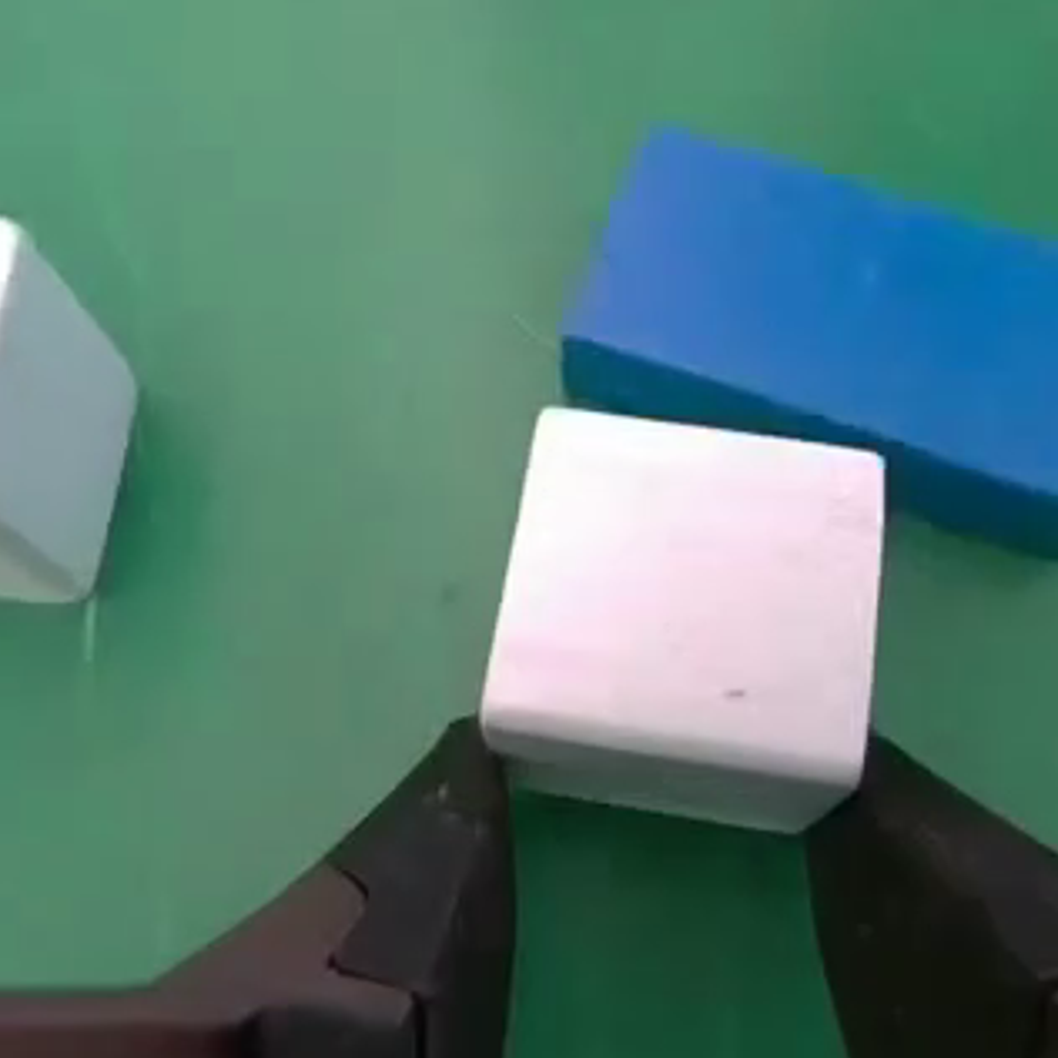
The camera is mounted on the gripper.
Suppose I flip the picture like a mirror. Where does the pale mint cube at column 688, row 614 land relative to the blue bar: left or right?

Right

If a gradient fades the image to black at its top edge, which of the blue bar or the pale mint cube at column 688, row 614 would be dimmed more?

The blue bar

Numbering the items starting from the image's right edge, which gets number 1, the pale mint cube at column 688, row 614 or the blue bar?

The blue bar

